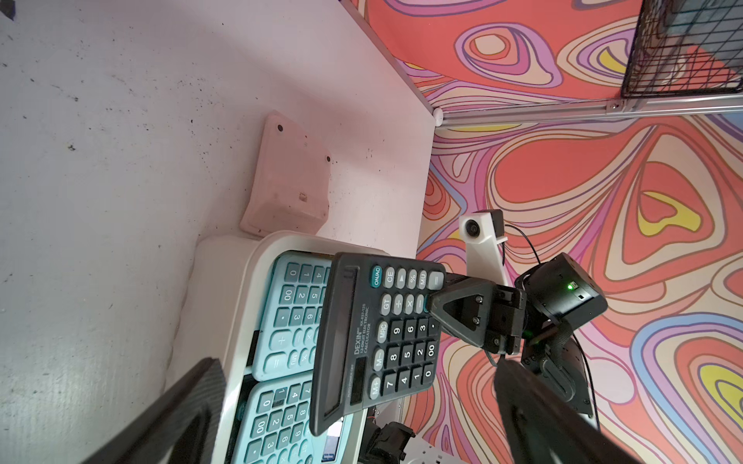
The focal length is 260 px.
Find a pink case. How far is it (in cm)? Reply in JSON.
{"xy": [287, 205], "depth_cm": 33.0}
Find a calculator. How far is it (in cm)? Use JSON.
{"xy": [377, 339], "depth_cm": 21.4}
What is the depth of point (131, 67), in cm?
22.0
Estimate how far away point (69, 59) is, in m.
0.193
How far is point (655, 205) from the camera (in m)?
0.564
